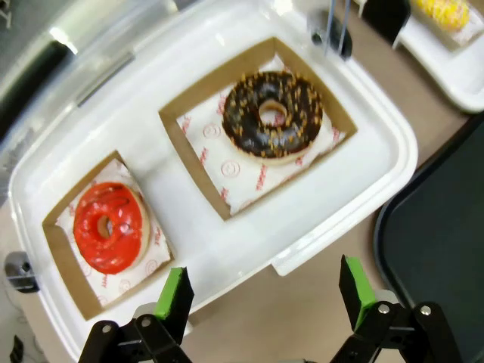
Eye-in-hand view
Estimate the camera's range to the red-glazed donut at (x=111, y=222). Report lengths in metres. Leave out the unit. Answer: 0.247
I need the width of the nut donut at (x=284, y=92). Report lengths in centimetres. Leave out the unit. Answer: 8.8
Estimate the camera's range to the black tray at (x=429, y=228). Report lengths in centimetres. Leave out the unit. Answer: 22.9
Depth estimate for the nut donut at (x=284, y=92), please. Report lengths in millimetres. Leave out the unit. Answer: 237
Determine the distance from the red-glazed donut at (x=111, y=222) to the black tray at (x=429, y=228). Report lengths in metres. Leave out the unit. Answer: 0.317
